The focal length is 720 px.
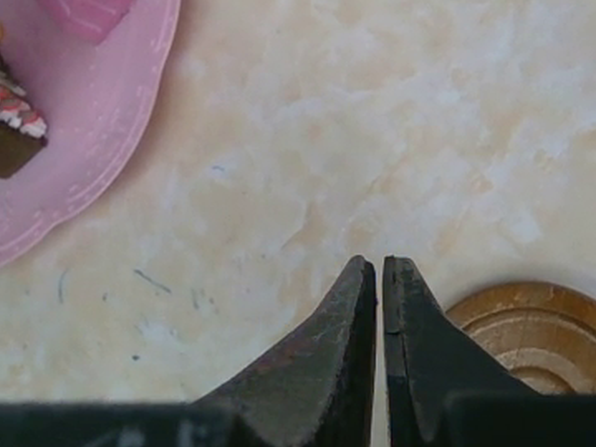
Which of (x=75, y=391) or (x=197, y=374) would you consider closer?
(x=197, y=374)

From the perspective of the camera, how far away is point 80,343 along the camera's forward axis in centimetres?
39.2

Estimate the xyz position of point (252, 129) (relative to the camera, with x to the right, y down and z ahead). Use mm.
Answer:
(-21, -46, 354)

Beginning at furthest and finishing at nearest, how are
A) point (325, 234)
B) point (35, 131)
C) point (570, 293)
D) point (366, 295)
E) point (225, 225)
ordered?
point (35, 131) → point (225, 225) → point (325, 234) → point (570, 293) → point (366, 295)

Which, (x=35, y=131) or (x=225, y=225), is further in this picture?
(x=35, y=131)

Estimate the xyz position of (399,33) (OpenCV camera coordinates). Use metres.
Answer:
(0.047, -0.088, 0.324)

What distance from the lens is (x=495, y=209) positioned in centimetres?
30.4

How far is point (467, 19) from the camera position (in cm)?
31.1

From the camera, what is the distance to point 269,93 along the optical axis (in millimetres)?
352

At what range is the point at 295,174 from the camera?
344mm

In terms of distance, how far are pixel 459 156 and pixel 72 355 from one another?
0.225 m

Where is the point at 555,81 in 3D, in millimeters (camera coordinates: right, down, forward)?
(111, -61, 294)

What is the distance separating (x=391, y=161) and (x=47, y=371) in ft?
0.704

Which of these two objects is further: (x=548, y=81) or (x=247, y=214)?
(x=247, y=214)

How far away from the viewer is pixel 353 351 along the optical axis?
4.16 inches

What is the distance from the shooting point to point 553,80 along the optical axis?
294mm

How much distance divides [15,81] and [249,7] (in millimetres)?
136

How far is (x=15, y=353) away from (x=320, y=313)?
33.9 cm

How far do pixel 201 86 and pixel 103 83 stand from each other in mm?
56

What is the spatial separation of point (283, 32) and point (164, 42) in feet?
0.193

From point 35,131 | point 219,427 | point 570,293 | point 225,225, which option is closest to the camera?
point 219,427

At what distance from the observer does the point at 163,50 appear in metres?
0.359

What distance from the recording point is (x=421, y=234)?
1.043ft
